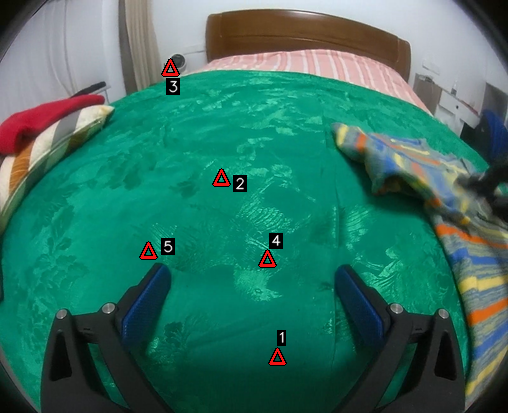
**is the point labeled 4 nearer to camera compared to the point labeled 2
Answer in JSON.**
{"value": true}

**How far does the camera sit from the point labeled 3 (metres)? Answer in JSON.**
{"value_m": 1.423}

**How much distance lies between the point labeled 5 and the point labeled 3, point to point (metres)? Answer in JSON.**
{"value_m": 2.063}

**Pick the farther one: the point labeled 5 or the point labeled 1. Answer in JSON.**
{"value": "point labeled 5"}

